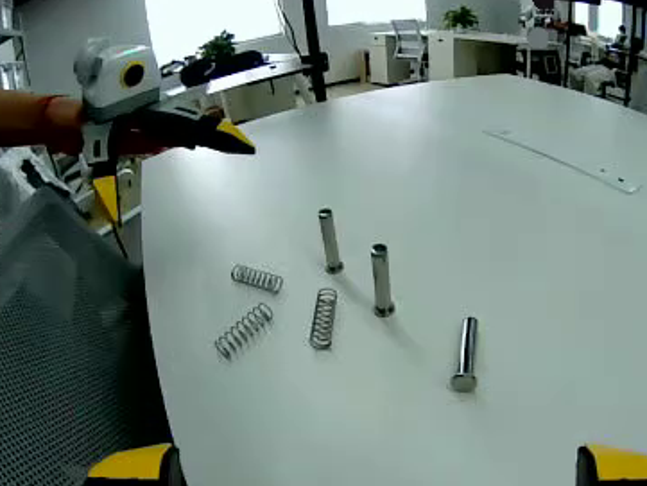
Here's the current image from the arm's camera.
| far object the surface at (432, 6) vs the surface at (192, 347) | the surface at (432, 6) |
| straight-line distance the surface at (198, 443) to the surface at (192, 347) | 91 mm |
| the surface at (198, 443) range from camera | 215 mm |
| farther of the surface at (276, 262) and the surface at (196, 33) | the surface at (196, 33) |
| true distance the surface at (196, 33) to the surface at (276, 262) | 4587 mm |
